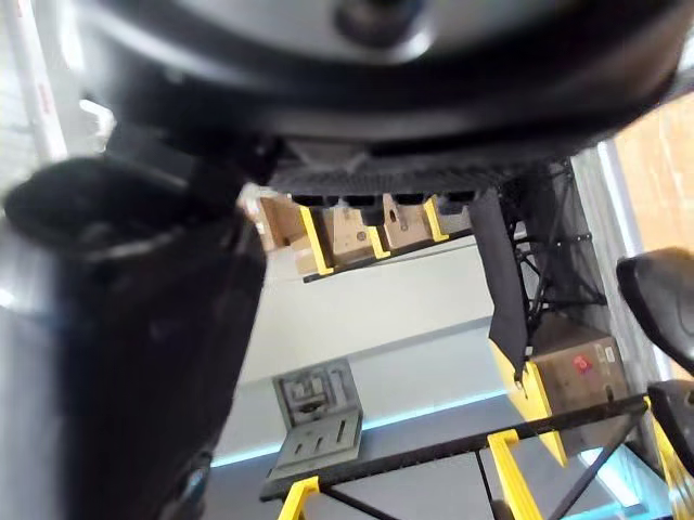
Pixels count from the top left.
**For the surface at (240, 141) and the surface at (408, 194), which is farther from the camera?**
The surface at (408, 194)

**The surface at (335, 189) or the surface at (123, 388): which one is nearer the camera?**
The surface at (123, 388)

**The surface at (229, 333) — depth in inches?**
2.7 inches

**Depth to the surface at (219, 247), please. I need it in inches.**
2.4 inches

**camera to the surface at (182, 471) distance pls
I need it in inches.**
2.7 inches

